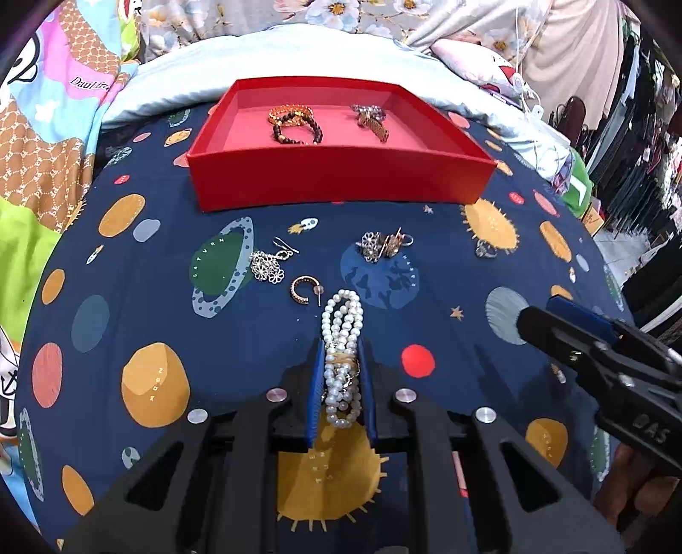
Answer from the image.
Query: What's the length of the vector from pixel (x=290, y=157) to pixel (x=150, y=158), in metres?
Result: The 3D distance between pixel (x=290, y=157) and pixel (x=150, y=158) comes to 0.208 m.
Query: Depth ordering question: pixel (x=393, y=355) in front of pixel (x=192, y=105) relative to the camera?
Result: yep
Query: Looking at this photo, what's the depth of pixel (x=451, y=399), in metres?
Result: The depth of pixel (x=451, y=399) is 0.124 m.
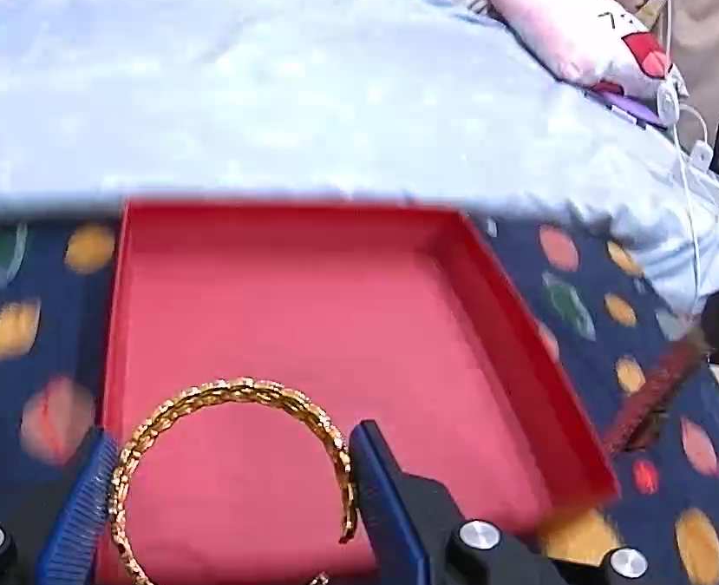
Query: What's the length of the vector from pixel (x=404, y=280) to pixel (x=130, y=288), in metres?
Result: The 3D distance between pixel (x=404, y=280) and pixel (x=130, y=288) comes to 0.195 m.
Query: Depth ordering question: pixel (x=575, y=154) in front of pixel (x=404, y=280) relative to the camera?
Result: nope
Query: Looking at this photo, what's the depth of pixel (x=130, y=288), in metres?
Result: The depth of pixel (x=130, y=288) is 0.322 m.
